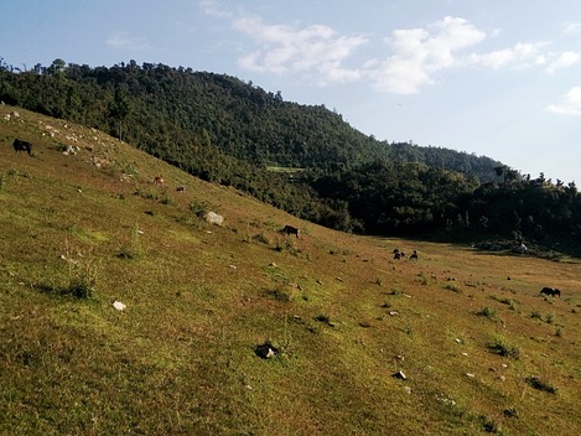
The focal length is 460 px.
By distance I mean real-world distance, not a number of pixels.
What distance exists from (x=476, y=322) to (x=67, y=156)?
52.9 meters

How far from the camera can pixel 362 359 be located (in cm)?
1563

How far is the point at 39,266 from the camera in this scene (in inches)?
576

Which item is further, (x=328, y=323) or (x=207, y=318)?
(x=328, y=323)

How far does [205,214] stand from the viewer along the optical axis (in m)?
34.8

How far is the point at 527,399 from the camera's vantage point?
52.8 ft

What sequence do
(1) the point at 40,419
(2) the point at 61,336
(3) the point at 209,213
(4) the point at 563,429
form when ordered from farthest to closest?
(3) the point at 209,213 > (4) the point at 563,429 > (2) the point at 61,336 > (1) the point at 40,419

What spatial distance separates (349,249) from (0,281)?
168 feet

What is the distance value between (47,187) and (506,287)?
170 ft

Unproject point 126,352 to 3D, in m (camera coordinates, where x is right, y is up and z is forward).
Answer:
(-4.06, -3.35, 11.50)

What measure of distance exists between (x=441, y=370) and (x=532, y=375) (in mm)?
5191

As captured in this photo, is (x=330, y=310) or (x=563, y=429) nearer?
(x=563, y=429)

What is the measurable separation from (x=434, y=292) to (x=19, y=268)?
28.1m

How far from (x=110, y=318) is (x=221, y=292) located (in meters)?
5.73

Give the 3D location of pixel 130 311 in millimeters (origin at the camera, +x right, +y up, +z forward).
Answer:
(-4805, -2822, 13913)

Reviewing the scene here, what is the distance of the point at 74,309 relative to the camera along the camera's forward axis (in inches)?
498

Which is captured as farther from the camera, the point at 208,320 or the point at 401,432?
the point at 208,320

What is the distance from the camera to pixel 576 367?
2257 cm

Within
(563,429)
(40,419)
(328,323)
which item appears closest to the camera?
(40,419)

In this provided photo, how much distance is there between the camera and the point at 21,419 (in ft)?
27.5

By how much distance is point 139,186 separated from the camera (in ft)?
156

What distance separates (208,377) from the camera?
1156 cm

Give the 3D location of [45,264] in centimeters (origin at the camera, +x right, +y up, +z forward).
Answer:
(-791, -150, 1498)
